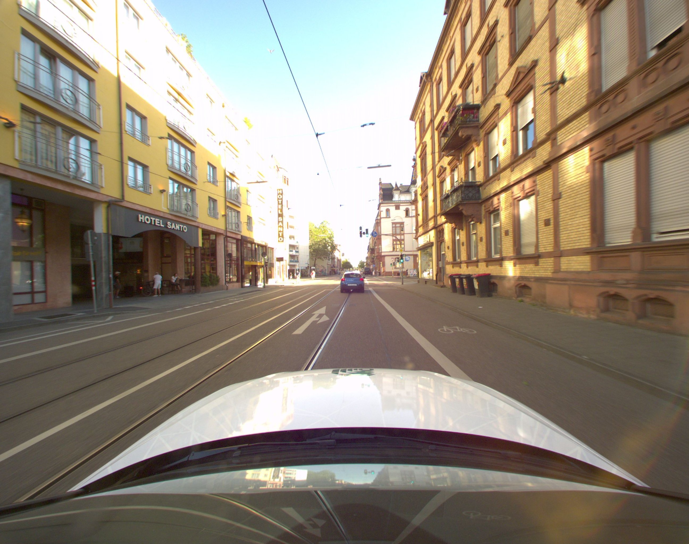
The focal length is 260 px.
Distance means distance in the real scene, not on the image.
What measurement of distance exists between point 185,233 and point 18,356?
14051 millimetres

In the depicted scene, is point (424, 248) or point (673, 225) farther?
point (424, 248)

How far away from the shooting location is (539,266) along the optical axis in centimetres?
884

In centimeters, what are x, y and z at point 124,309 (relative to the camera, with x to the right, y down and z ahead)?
(-1055, 181, 1209)

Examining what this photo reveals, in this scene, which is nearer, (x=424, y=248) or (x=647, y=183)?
(x=647, y=183)

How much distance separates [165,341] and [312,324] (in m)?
3.54

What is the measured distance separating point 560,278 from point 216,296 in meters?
18.7

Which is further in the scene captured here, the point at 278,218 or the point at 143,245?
the point at 278,218

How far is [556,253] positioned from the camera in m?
7.80

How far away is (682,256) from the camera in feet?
15.8

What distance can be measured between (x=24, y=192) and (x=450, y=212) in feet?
65.2

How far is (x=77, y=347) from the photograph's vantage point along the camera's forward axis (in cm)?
574

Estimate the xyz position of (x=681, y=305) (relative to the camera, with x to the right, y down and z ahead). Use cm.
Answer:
(609, 64, 473)

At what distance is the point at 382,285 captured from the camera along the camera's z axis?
82.4 feet

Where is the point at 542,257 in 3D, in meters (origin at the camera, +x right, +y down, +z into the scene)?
(6.51, -0.42, 8.70)

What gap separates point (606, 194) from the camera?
6423mm

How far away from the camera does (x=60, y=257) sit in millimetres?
12696

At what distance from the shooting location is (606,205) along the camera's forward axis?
6.43 m

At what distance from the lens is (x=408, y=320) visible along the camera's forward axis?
778cm

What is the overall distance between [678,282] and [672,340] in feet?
3.89

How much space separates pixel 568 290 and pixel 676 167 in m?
3.39

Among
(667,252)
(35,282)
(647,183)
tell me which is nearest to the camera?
(667,252)

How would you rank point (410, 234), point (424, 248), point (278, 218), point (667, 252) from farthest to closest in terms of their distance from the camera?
point (410, 234), point (278, 218), point (424, 248), point (667, 252)
